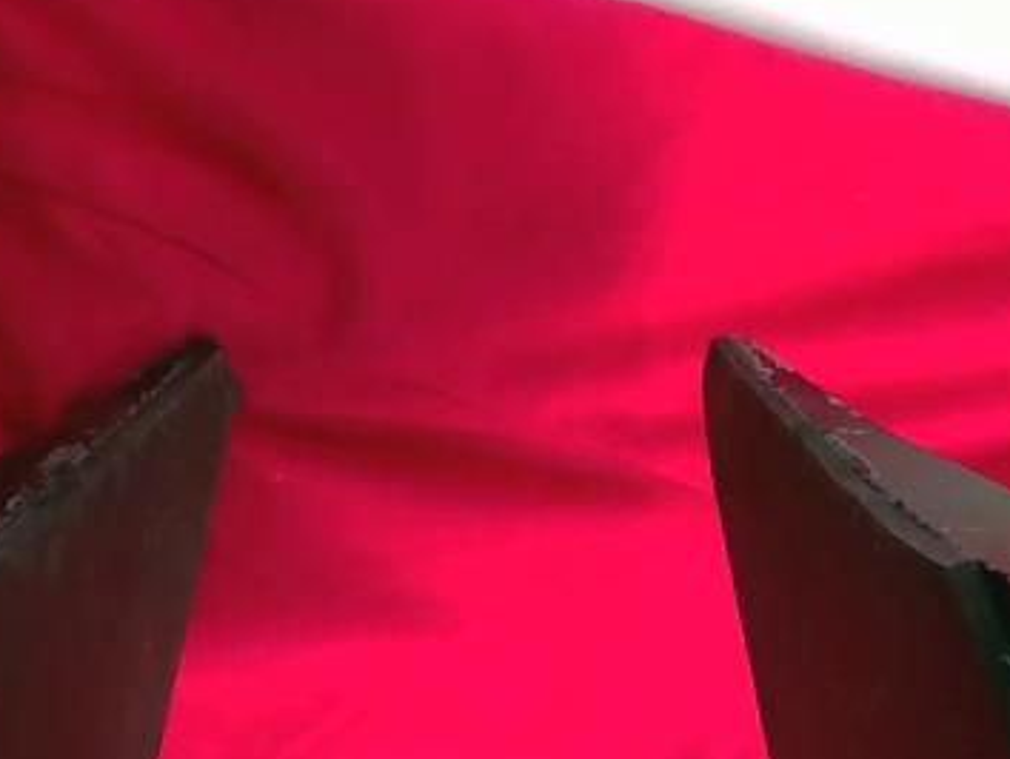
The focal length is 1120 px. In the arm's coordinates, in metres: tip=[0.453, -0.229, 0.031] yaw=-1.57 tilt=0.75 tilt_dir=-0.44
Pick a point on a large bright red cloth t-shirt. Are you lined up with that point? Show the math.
Large bright red cloth t-shirt: at (489, 204)
Where the gripper would land if it went straight down: (423, 345)
Gap right in the image ≈ 0.009 m
Gap up in the image ≈ 0.020 m
Image right, in the arm's axes = (cos(yaw), sin(yaw)) = (cos(-1.57), sin(-1.57)) = (0.001, -1.000)
Image up, in the arm's axes = (-sin(yaw), cos(yaw)) = (1.000, 0.001)
Move = gap right × image right + gap up × image up = 0.009 × (0.001, -1.000) + 0.020 × (1.000, 0.001) = (0.020, -0.009) m
New position = tip + move = (0.453, -0.229) + (0.020, -0.009) = (0.473, -0.238) m
Distance to move = √(0.020² + (-0.009)²) = 0.022 m
Lined up (within 0.02 m)? 0.022 ≥ 0.02, so no
